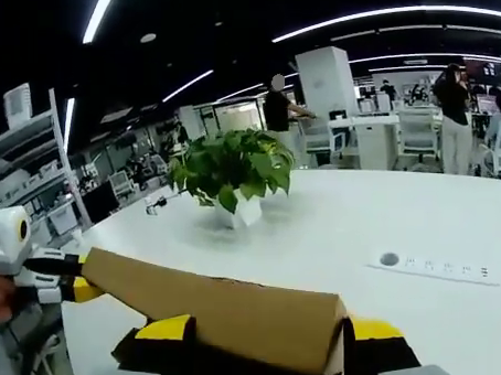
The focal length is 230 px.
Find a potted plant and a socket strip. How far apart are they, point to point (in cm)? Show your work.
Potted plant: pixel (228, 171), depth ≈ 58.7 cm
Socket strip: pixel (391, 260), depth ≈ 41.1 cm
Offset in the image plane ≈ 40.1 cm
Depth offset = 58.7 - 41.1 = 17.6 cm
Straight-line distance = sqrt(offset in the image plane^2 + depth offset^2) = sqrt(40.1^2 + 17.6^2) = 43.8 cm
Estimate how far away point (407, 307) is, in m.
0.30
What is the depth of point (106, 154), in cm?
483.0
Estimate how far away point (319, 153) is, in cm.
336.5
